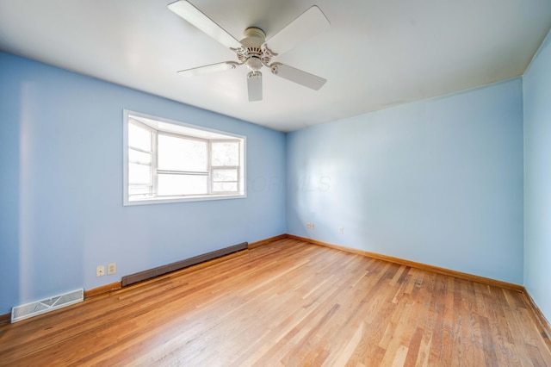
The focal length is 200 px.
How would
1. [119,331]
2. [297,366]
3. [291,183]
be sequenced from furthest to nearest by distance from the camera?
[291,183]
[119,331]
[297,366]

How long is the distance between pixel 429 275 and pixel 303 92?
2981 millimetres

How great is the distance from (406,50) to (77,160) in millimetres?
3483

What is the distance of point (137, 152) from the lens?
9.03 feet

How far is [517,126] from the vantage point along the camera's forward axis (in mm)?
2246

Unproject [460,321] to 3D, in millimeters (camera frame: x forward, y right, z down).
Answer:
(1769, 1655, 1238)

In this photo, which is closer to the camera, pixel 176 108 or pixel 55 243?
pixel 55 243

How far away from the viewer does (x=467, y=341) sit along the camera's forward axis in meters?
1.55

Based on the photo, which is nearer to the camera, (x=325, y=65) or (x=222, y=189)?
(x=325, y=65)

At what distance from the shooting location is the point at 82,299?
2111 mm

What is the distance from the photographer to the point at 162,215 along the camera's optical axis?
2.77 m

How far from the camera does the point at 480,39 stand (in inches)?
64.6

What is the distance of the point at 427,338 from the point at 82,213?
11.5 ft

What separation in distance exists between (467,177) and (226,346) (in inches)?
130

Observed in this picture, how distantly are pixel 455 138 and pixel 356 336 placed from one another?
2714 mm

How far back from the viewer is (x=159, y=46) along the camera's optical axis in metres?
1.73

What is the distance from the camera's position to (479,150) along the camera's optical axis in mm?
2465

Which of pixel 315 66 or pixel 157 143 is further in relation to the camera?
pixel 157 143

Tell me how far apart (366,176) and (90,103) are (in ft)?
12.8

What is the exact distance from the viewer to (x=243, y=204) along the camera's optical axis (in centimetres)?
381

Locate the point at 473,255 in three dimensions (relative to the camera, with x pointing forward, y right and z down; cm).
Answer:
(250, 250, 91)

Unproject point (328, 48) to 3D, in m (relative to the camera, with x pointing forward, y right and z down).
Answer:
(1.75, 0.47, -1.20)

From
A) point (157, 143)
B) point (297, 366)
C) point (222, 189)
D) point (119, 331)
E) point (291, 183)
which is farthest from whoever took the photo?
point (291, 183)
